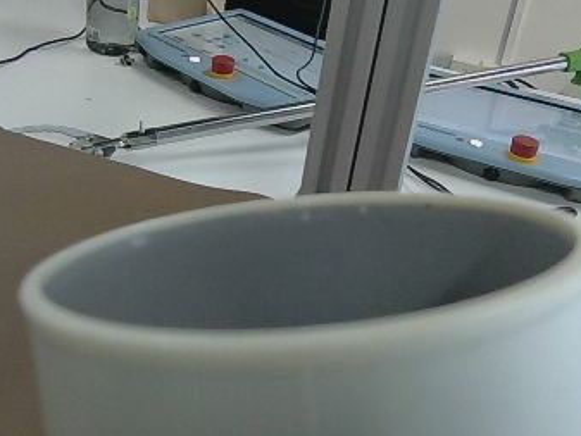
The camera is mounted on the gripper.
Can you tell how far pixel 252,57 is from the camera, in inches? Roughly is fine.
=> 40 inches
Along the viewing direction, how far away is the cup near 312,392, in inches? Roughly is fine.
=> 4 inches
camera distance: pixel 554,333 less than pixel 483,207?
=> Yes
